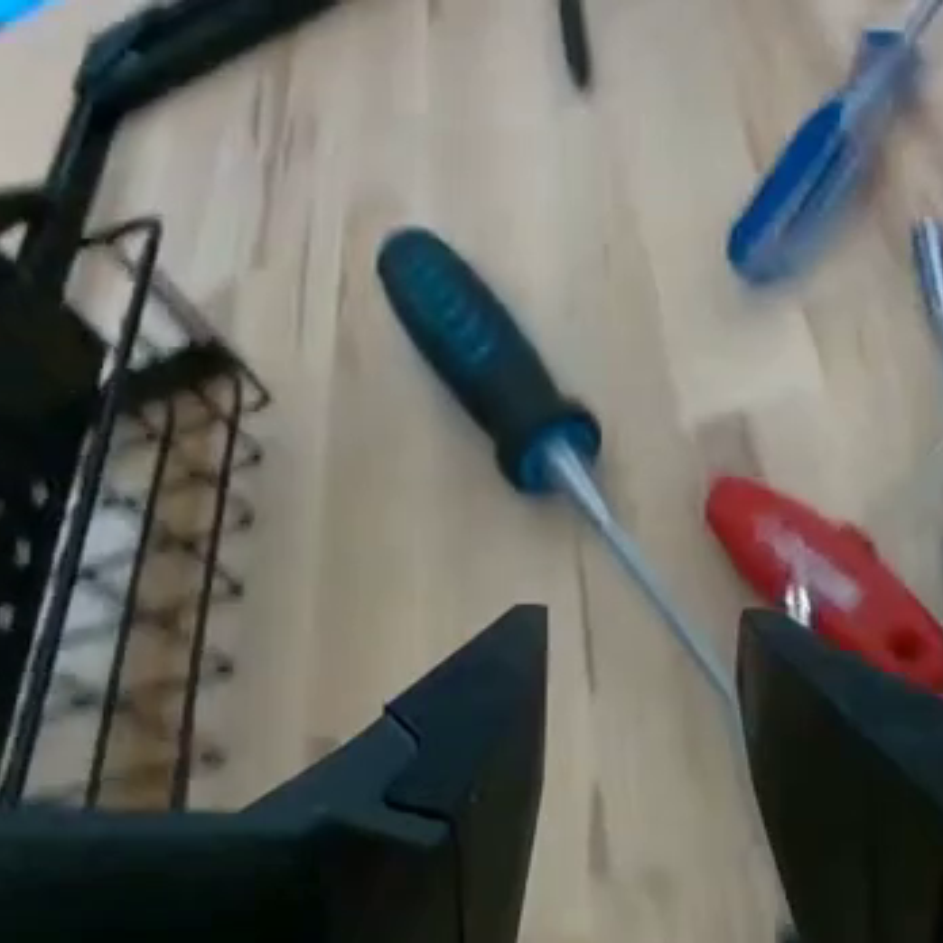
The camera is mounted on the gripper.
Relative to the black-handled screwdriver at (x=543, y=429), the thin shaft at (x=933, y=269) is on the right in the image.
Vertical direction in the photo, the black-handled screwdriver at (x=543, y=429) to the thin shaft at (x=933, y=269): up.
